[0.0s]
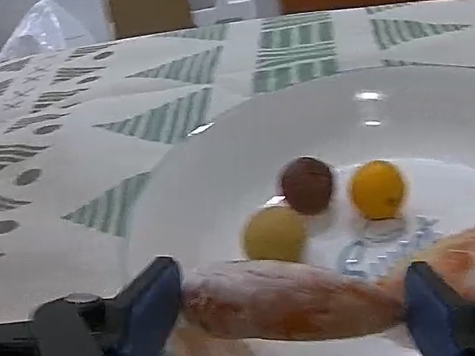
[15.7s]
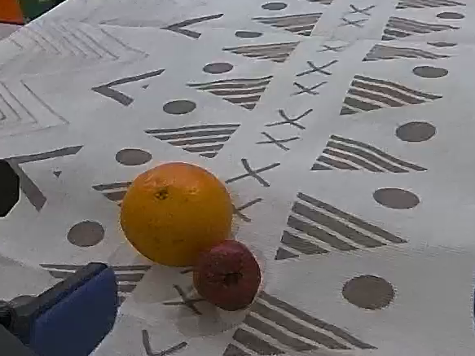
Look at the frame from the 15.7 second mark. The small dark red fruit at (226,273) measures 2.3 centimetres across.
